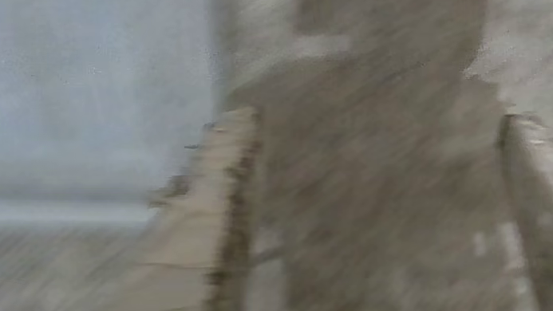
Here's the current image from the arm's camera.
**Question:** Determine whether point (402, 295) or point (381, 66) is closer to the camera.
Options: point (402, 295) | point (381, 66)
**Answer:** point (381, 66)

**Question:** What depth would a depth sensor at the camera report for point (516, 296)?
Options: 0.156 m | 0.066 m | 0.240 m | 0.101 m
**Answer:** 0.240 m

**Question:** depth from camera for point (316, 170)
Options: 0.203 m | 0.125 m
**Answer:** 0.203 m

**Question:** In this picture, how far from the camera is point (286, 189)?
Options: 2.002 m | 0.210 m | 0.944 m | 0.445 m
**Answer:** 0.210 m

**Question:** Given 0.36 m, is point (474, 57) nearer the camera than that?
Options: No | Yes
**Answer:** Yes

